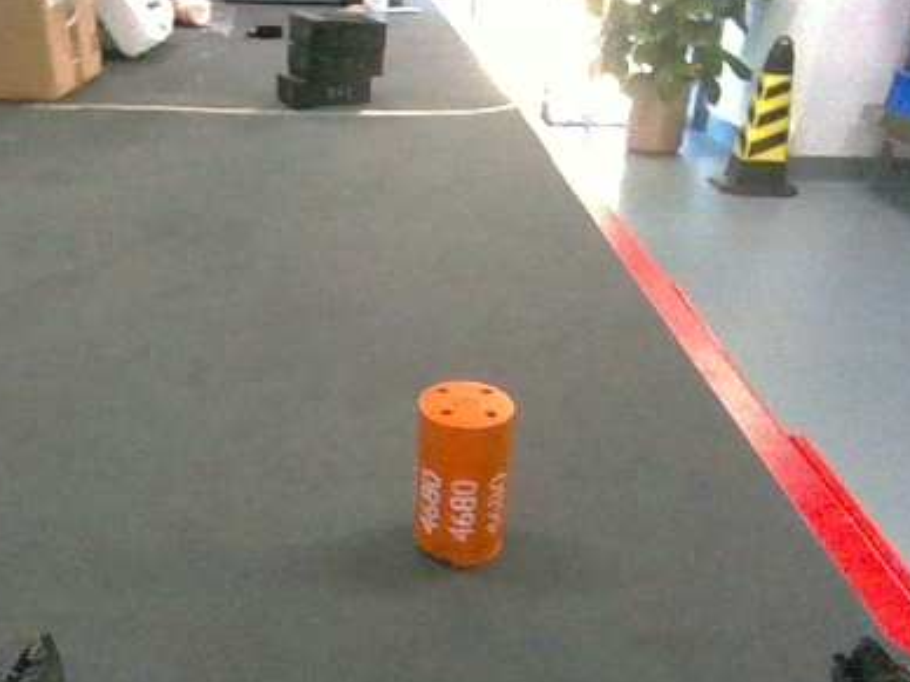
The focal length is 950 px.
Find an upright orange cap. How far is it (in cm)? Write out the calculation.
Location: (467, 474)
Edges: (458, 568), (468, 381)
Size in the image = √((468 − 458)² + (568 − 381)²) = 187 px
True size ≈ 9.2 cm
Distance from the camera = focal length × true size / size in the image = 950 × 9.2 / 187 = 46.7 cm
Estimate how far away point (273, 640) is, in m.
0.417
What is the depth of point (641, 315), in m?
0.771
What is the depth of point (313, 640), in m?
0.418
